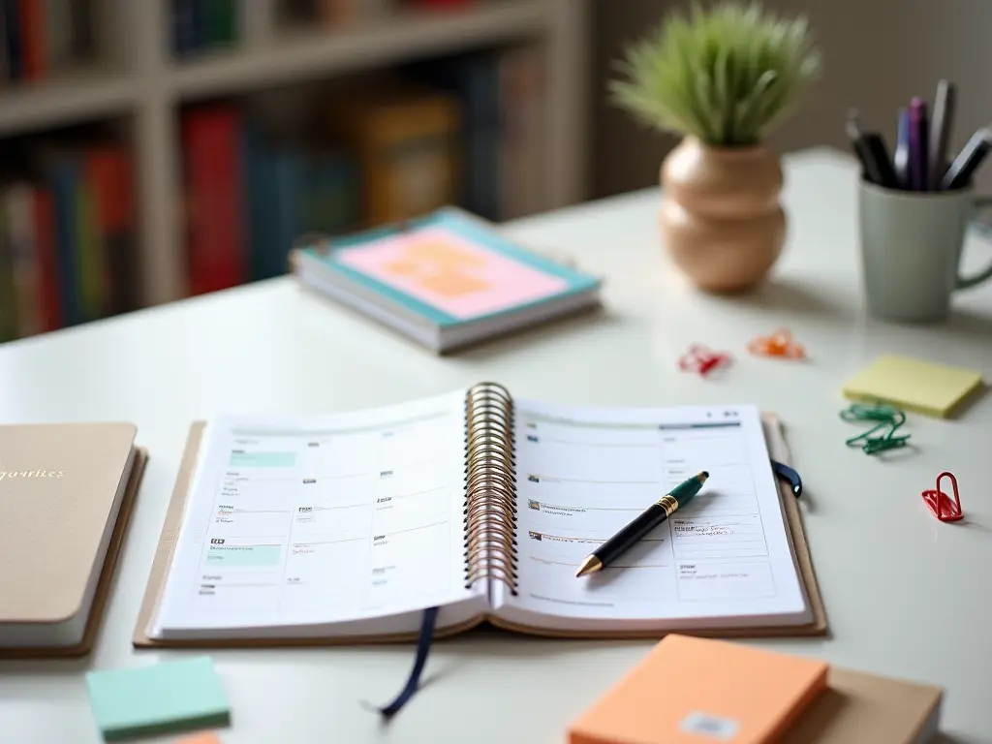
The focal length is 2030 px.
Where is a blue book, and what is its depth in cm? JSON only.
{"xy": [446, 278], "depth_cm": 135.9}
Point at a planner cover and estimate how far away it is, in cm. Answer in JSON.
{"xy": [212, 643], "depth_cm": 97.9}
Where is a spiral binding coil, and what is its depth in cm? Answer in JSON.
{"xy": [489, 487], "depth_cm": 105.6}
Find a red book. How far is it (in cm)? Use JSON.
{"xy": [213, 199], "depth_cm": 216.6}
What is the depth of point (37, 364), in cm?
125.7
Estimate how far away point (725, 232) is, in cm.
133.9
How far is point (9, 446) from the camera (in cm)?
110.9
